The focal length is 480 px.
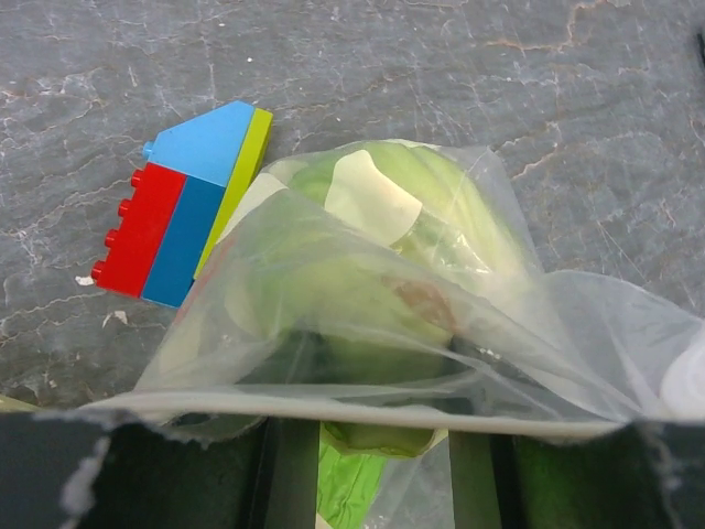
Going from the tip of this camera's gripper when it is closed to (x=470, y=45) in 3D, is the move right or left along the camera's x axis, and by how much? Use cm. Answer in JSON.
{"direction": "right", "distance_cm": 7.3}

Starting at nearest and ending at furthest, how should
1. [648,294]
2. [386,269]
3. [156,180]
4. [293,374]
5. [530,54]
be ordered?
[293,374] < [386,269] < [156,180] < [648,294] < [530,54]

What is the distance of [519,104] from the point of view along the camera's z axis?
336 mm

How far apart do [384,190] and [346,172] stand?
0.041 feet

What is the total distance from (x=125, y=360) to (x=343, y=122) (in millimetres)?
182

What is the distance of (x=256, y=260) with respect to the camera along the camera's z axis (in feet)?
0.431

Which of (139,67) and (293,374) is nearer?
(293,374)

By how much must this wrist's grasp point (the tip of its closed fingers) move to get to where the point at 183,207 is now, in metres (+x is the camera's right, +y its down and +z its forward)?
(-0.093, -0.046, 0.090)

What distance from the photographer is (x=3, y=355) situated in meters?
0.239

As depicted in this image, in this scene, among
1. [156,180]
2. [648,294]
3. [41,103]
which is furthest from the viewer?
[648,294]

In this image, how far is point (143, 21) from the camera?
0.281 m

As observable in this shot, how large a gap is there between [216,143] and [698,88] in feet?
1.335

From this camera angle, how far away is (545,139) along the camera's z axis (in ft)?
1.106

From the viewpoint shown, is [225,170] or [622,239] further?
[622,239]

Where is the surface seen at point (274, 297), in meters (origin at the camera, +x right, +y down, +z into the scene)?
(-0.020, 0.008, 0.124)

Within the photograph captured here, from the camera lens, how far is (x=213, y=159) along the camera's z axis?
0.246 m

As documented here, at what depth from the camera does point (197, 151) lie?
24.5 cm

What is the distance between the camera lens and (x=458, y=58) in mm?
330

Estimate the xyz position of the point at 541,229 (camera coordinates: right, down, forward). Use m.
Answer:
(0.132, -0.024, 0.323)

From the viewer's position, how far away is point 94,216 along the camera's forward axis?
0.258 m

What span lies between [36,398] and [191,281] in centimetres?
9.2

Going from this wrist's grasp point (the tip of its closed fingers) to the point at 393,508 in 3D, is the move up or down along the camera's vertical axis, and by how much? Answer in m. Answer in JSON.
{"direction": "down", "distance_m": 0.120}

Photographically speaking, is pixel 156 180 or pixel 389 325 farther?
pixel 156 180

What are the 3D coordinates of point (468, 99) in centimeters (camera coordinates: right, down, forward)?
(8.1, -11.5, 32.6)

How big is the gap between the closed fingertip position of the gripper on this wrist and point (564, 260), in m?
0.225

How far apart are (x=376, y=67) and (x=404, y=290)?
0.239 metres

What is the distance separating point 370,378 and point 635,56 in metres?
0.403
